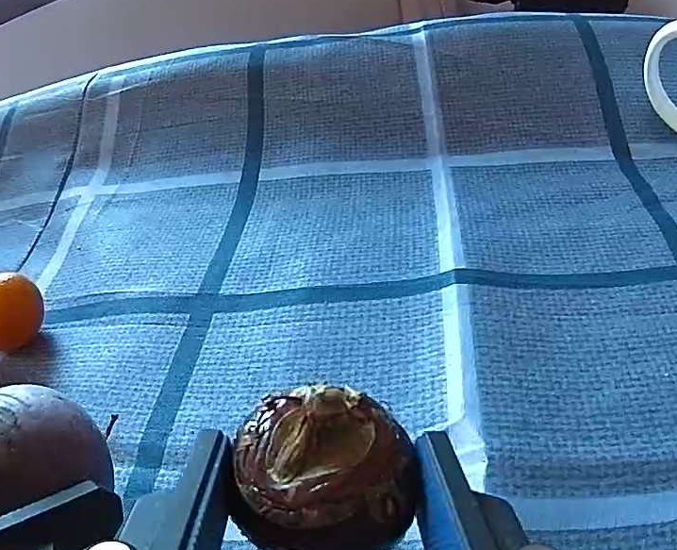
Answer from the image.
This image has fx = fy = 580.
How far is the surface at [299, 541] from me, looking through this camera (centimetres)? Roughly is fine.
about 10 cm

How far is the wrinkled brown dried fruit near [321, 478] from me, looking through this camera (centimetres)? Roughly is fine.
about 10 cm

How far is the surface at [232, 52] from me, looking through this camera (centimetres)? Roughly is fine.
about 36 cm

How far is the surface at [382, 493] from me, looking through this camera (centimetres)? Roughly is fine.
about 10 cm

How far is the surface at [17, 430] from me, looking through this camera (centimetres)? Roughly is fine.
about 12 cm

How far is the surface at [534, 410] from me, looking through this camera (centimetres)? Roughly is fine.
about 17 cm

